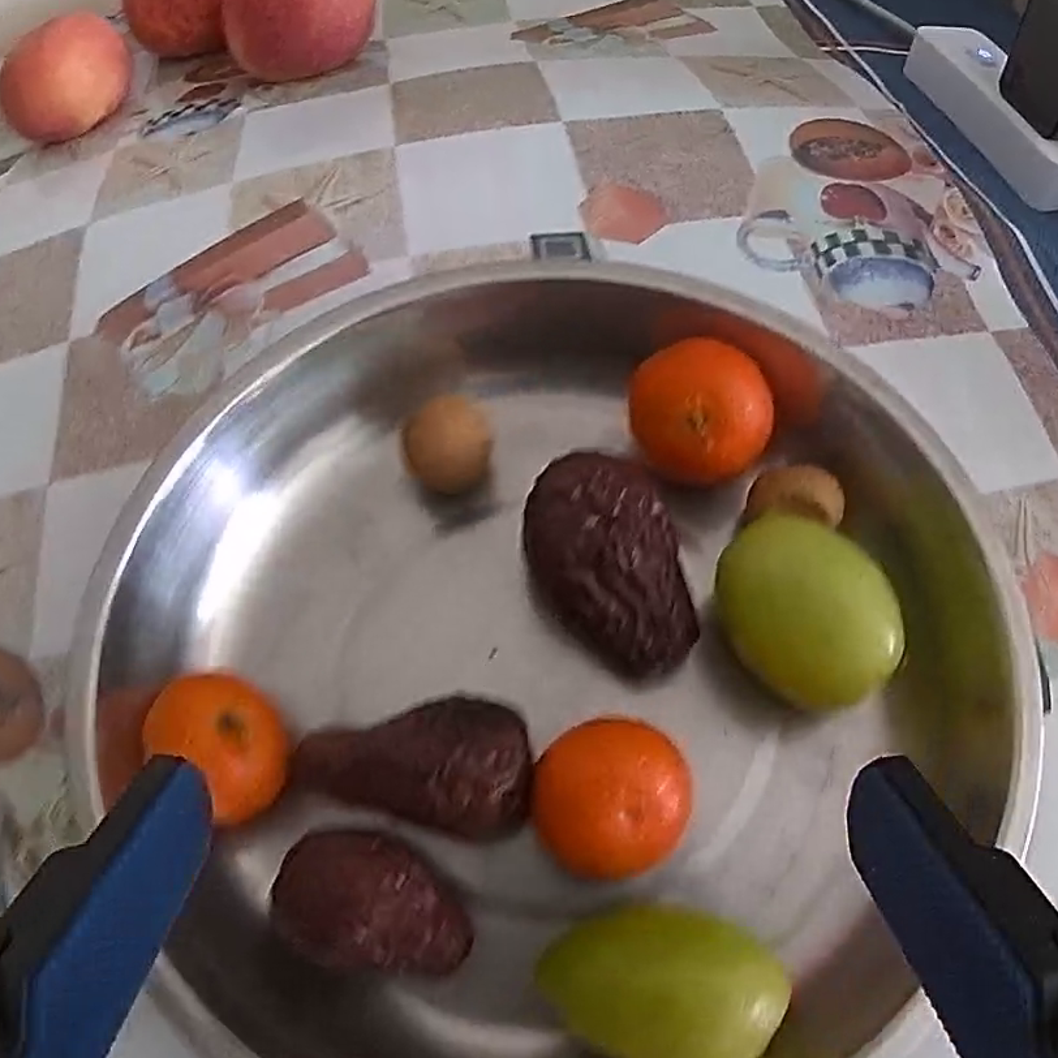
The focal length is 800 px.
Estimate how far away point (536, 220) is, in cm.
27.4
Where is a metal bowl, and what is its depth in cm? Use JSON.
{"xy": [284, 553], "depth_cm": 22.3}
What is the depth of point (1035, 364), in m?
0.244
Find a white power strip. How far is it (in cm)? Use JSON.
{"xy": [951, 64], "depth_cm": 30.1}
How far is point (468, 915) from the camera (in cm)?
18.1
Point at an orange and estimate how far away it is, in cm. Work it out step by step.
Position in the image: (610, 782)
Edge pixels: (532, 798), (691, 798)
Size in pixels = 691 - 532 = 159 px
Real size ≈ 3.5 cm
Distance from the camera = focal length · real size / size in pixels = 800 · 3.5 / 159 = 17.6 cm
